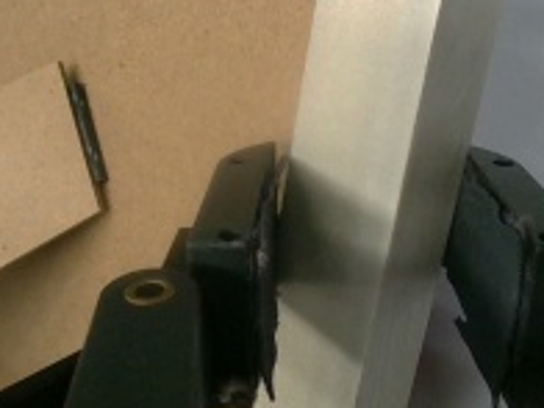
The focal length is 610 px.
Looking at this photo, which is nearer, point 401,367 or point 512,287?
point 512,287

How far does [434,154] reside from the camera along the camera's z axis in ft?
0.274

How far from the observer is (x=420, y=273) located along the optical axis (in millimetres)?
91

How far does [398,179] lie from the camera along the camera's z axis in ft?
0.265

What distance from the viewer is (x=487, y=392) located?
15.2 cm

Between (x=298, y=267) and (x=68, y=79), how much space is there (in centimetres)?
10.8

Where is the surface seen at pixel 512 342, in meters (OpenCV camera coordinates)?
(0.030, 0.017, 0.075)

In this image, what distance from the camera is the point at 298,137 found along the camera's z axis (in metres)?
0.093

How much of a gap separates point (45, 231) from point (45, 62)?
0.167ft

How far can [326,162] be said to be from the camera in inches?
3.54

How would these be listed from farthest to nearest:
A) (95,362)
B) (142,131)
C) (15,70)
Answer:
(15,70)
(142,131)
(95,362)

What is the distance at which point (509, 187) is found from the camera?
8.2cm

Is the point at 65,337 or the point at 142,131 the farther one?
the point at 65,337

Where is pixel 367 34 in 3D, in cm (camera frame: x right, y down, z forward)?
(1.3, -2.4, 8.2)

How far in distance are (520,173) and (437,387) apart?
0.093 meters

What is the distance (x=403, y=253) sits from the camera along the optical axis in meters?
0.086

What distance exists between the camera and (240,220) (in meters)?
0.076

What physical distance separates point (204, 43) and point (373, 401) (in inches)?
2.95

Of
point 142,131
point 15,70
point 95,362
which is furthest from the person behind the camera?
point 15,70

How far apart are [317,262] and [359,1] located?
1.53 inches

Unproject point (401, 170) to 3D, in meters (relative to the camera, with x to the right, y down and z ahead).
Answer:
(0.017, -0.005, 0.080)
